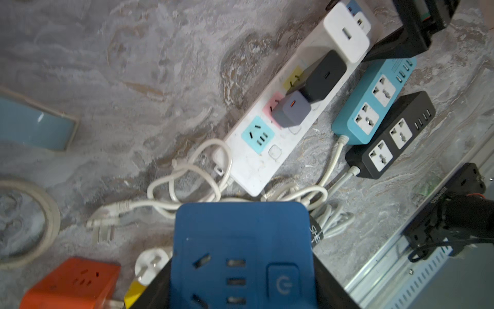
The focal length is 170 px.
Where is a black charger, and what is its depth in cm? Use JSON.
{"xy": [318, 79], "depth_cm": 18.3}
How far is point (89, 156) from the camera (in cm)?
21.2
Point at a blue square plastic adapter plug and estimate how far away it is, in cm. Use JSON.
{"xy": [242, 261], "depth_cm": 6.7}
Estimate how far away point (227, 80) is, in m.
0.24
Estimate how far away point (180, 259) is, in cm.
6.7
